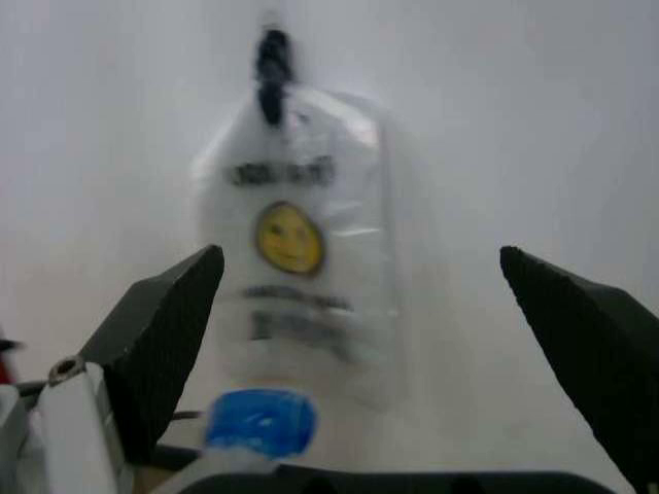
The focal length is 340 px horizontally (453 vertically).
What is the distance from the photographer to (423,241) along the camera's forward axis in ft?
1.572

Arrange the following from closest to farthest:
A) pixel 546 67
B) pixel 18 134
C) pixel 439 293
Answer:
pixel 546 67 → pixel 439 293 → pixel 18 134

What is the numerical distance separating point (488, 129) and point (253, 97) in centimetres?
31.2

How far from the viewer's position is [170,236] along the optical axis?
57.1 centimetres

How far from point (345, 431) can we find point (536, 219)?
0.397 m

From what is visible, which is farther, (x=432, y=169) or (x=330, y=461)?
(x=330, y=461)

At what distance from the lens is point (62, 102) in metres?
0.551

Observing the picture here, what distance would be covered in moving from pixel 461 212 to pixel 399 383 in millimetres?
231

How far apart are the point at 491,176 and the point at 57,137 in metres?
0.696

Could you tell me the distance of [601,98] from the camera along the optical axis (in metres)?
0.393

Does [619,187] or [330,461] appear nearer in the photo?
[619,187]

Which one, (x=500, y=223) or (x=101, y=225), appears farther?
(x=101, y=225)

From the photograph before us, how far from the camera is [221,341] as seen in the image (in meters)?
0.580

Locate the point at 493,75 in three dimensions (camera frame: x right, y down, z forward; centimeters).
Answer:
(20.7, -16.0, 41.0)

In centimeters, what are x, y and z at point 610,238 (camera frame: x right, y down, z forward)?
(36.7, -1.0, 42.8)

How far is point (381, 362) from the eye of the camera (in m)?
0.464

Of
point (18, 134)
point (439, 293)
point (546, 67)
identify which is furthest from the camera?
point (18, 134)

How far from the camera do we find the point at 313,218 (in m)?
0.461

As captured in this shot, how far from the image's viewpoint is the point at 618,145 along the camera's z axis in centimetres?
40.2

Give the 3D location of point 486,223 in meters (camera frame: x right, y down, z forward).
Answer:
(0.219, -0.026, 0.455)

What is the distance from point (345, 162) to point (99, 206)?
0.455 meters

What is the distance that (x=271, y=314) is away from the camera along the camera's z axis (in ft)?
1.760

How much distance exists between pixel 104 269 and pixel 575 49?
77.0 centimetres
